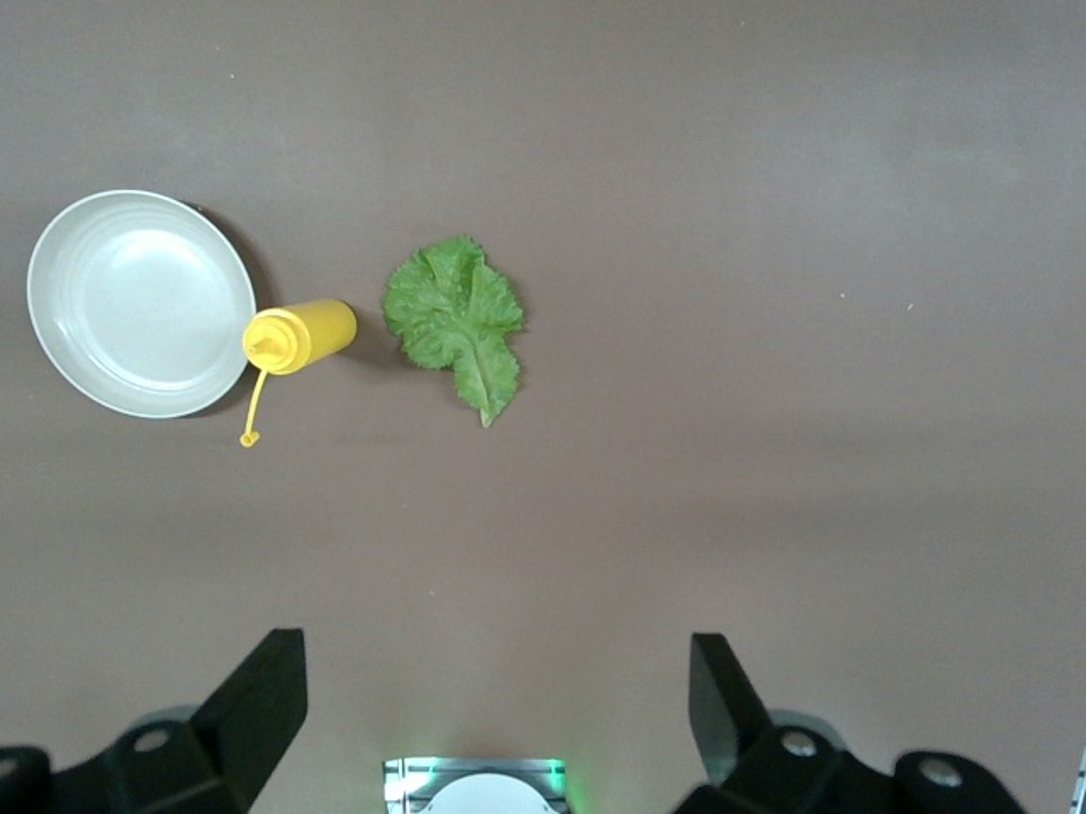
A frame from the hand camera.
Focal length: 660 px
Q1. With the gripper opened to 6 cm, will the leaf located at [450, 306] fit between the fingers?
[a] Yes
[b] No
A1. b

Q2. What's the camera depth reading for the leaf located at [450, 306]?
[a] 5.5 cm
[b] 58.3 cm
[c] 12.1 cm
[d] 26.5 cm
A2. b

